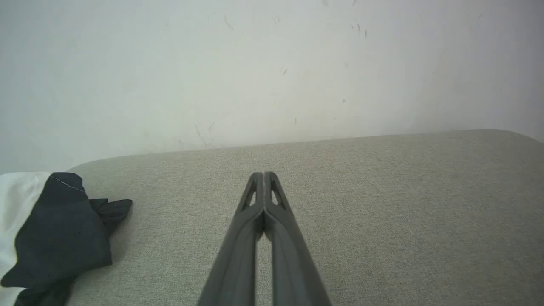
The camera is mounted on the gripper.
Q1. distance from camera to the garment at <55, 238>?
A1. I'd say 19.9 centimeters.

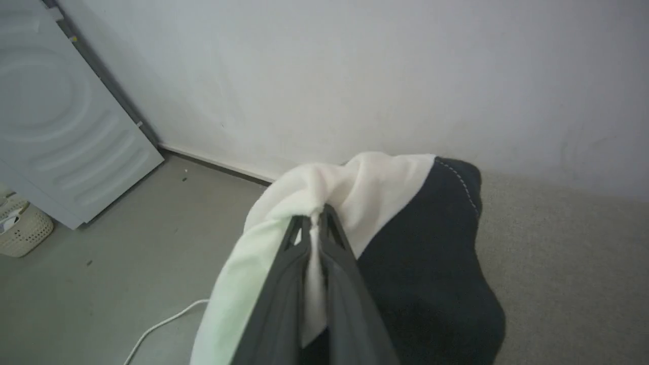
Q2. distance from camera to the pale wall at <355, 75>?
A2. I'd say 43.3 centimeters.

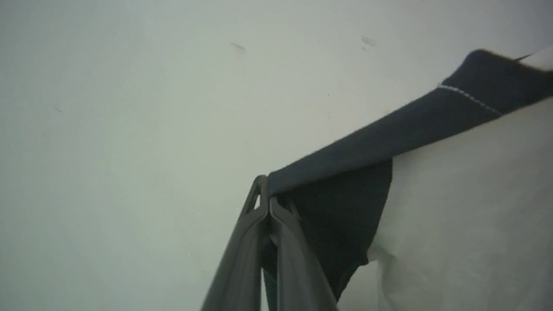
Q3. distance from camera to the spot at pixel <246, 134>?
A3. I'd say 21.7 centimeters.

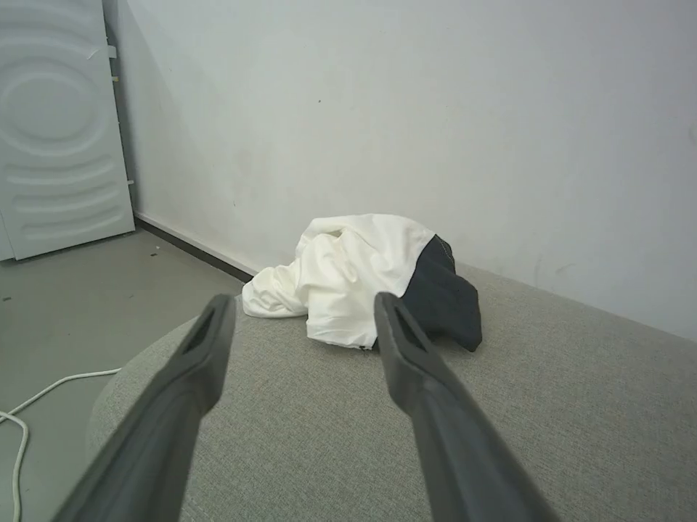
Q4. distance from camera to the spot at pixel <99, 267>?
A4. I'd say 114.3 centimeters.

